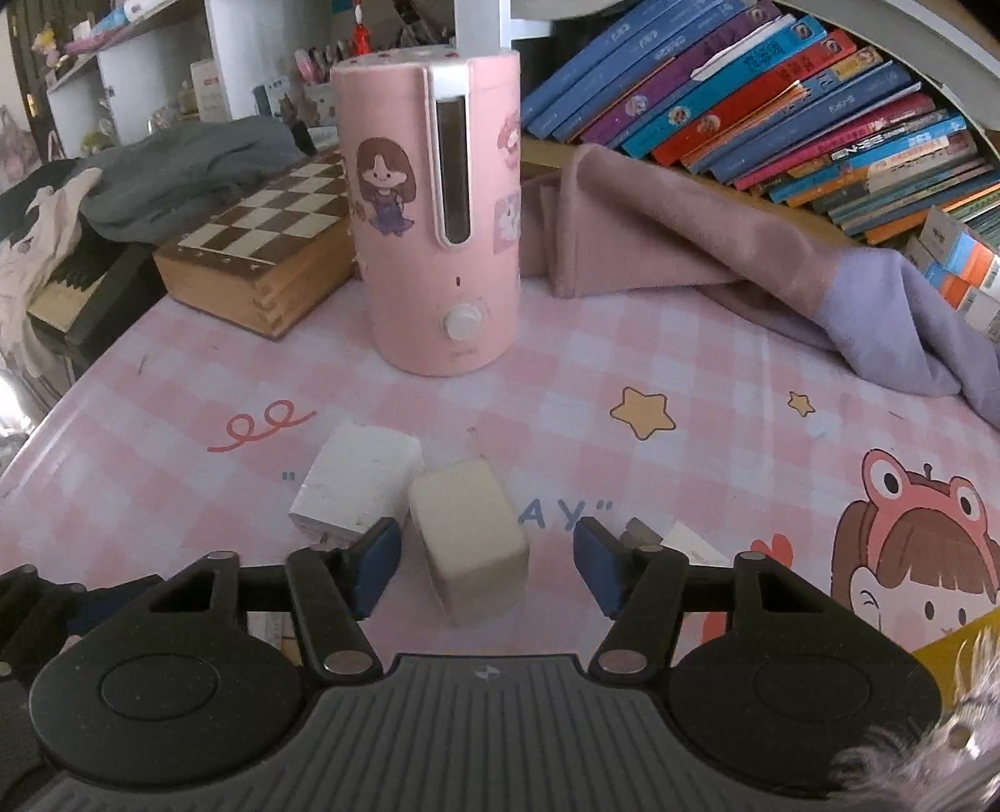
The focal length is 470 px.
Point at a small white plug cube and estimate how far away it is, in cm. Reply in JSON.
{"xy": [463, 514], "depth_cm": 14.4}
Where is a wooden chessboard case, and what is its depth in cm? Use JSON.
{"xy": [265, 260], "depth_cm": 25.2}
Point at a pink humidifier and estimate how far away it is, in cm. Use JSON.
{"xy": [429, 125], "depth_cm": 14.5}
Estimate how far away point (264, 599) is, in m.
0.083
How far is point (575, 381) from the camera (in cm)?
24.9
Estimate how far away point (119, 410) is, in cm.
24.3
